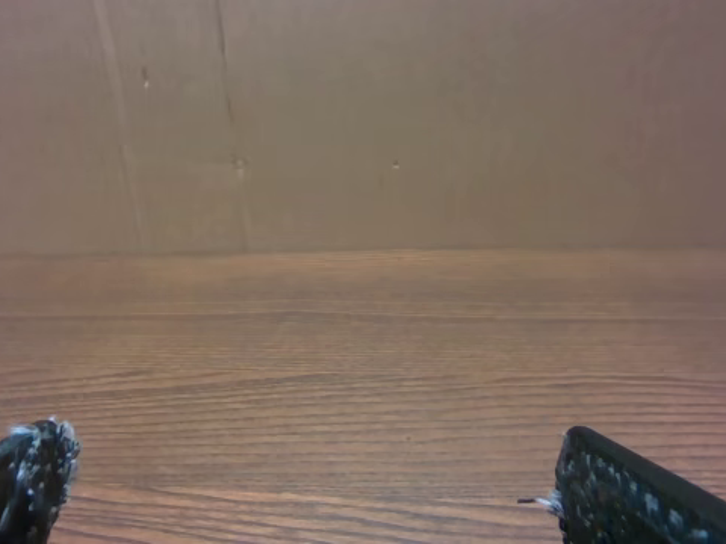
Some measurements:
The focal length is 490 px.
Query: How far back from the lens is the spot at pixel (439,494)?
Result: Approximately 11.9 in
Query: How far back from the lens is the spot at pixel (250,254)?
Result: Approximately 25.1 in
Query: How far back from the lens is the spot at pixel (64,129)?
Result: Approximately 22.9 in
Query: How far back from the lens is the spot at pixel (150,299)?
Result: Approximately 20.9 in
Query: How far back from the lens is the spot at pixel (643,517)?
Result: Approximately 3.0 in
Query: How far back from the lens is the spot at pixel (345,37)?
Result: Approximately 21.1 in
